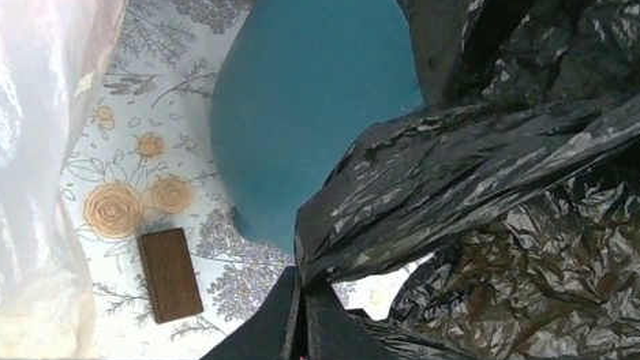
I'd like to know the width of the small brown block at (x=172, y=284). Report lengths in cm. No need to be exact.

Something like 3 cm.

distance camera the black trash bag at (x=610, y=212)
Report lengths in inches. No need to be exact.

Its depth is about 7 in.

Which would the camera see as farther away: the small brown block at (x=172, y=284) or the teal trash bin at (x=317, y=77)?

The more distant is the small brown block.

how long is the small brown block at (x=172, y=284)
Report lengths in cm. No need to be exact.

Approximately 6 cm.

